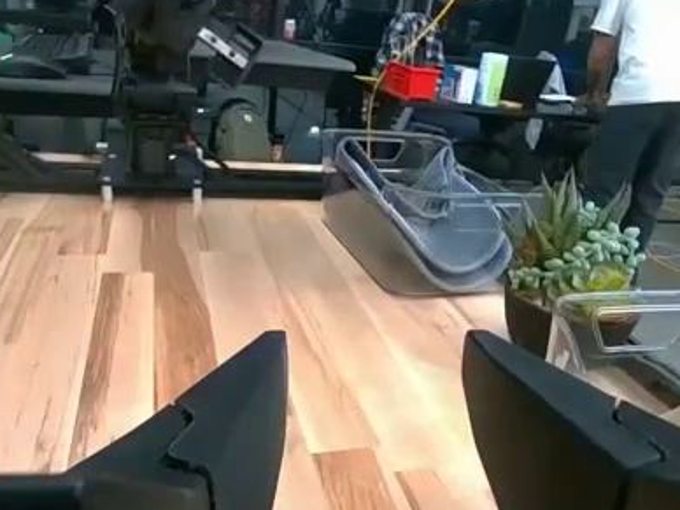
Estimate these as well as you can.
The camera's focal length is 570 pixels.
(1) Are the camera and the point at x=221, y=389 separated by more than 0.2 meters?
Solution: No.
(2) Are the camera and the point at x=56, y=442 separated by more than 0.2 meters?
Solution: Yes.
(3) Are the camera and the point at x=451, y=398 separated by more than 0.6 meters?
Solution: No.
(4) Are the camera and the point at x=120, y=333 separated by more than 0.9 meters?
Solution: No.
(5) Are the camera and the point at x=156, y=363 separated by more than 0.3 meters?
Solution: Yes.
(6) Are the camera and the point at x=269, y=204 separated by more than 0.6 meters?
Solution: Yes.
